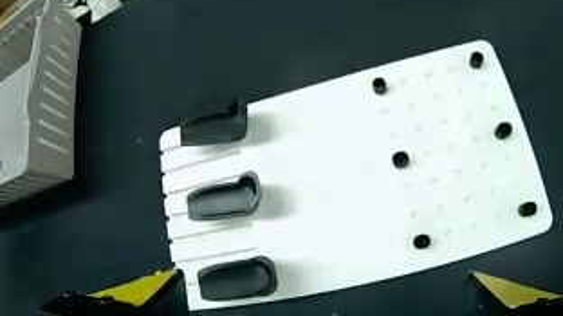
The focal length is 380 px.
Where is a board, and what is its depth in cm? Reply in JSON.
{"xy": [354, 174], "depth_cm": 28.2}
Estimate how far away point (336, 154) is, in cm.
28.9
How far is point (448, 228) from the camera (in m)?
0.26
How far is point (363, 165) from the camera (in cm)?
28.2
